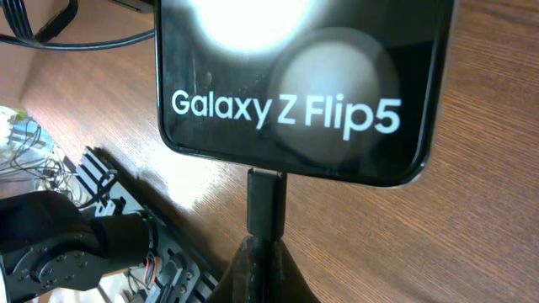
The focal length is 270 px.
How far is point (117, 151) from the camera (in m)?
0.430
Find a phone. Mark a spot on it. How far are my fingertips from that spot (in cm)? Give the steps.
Where the fingertips would meet: pixel (266, 251), depth ≈ 9.5 cm
Phone: pixel (300, 80), depth ≈ 6.0 cm
Ahead = object depth − fingertip depth = 6.0 − 9.5 = -3.5 cm
Right of the fingertips ≈ 0.7 cm
Down from the fingertips ≈ -5.0 cm
Distance = √(ahead² + right² + down²) = √((-3.5)² + 0.7² + (-5.0)²) = 6.1 cm
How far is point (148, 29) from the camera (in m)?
0.429
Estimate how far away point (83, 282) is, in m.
0.254
